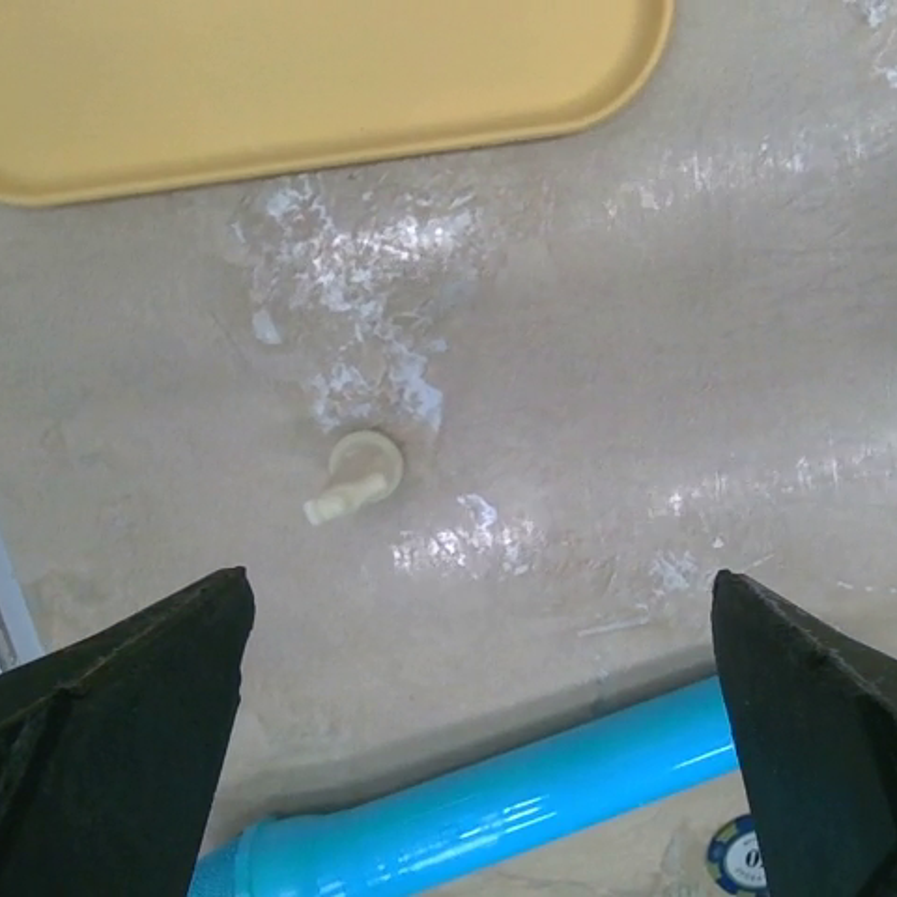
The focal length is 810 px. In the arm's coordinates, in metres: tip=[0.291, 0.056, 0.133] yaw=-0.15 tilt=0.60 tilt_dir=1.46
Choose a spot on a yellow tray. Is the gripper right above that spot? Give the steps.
Yellow tray: pixel (73, 101)
Spot straight below the gripper: (507, 439)
Offset right in the picture: about -0.129 m
Offset up in the picture: about 0.102 m
Picture right, in the arm's axes = (cos(yaw), sin(yaw)) = (cos(-0.15), sin(-0.15)) = (0.989, -0.149)
Picture up, in the arm's axes = (-sin(yaw), cos(yaw)) = (0.149, 0.989)
Move = offset right * picture right + offset up * picture up = -0.129 * (0.989, -0.149) + 0.102 * (0.149, 0.989) = (-0.112, 0.120) m
Goal = tip + move = (0.291, 0.056) + (-0.112, 0.120) = (0.179, 0.176) m
Distance to move = sqrt((-0.112)^2 + 0.120^2) = 0.164 m
Lined up (within 0.02 m)? 0.164 >= 0.02, so no
